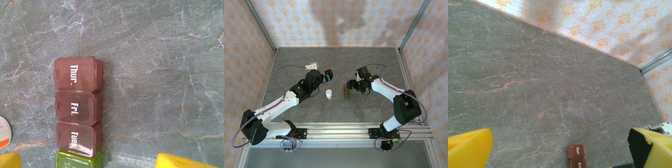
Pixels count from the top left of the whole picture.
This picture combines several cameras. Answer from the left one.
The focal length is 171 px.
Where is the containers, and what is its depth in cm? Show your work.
Position in the image: (77, 121)
Edge pixels: (55, 105), (102, 110)
Span in pixels = sqrt((102 - 55)^2 + (110 - 105)^2) = 47 px
Actual span: about 4.2 cm
Depth = focal length * actual span / span in pixels = 171 * 4.2 / 47 = 15.3 cm
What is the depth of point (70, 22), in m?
0.161
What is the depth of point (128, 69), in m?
0.143
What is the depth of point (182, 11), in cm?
12.0
